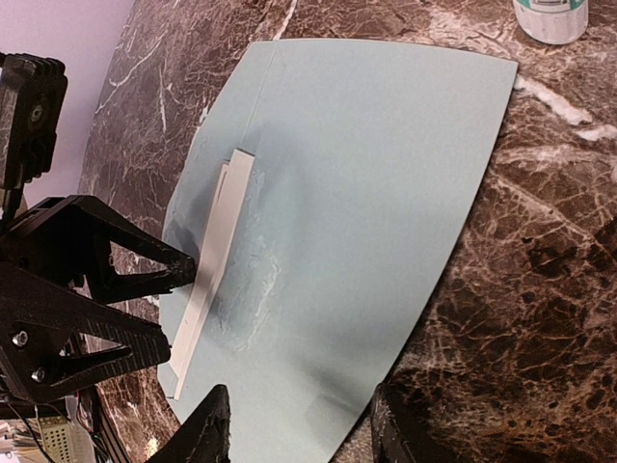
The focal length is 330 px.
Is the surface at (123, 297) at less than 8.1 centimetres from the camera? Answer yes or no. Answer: No.
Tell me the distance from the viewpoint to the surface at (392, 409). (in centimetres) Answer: Approx. 7.5 centimetres.
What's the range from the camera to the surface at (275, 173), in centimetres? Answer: Approx. 13.5 centimetres.
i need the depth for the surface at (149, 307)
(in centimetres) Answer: Approx. 21.6 centimetres.
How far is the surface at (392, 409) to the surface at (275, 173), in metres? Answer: Approx. 0.098 metres.
